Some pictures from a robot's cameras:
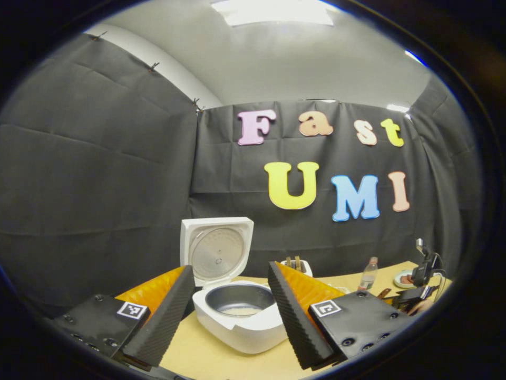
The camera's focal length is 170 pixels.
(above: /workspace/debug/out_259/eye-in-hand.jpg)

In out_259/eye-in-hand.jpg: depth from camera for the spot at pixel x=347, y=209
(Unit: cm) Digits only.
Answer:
90.4
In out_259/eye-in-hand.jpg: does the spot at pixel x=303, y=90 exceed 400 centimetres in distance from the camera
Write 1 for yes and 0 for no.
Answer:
0
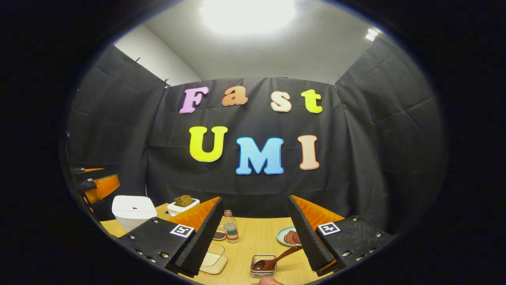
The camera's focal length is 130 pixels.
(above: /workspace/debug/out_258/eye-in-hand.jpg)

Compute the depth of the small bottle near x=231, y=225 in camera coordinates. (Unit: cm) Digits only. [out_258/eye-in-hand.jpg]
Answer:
41.9
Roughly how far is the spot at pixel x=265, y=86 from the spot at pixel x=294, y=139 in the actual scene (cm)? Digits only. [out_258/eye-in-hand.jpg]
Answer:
64.2
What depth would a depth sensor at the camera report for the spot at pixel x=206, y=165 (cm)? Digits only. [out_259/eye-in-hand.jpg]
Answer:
115.5
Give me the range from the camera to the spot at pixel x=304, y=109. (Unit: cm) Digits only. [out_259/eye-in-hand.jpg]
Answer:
111.7
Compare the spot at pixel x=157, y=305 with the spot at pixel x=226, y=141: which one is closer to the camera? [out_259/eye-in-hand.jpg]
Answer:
spot at pixel x=157, y=305
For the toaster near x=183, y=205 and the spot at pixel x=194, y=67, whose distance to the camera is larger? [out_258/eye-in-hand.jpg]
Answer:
spot at pixel x=194, y=67
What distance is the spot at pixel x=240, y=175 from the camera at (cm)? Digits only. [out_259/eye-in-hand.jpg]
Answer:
109.0
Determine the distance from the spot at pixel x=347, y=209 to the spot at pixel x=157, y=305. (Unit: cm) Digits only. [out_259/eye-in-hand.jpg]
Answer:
105.0
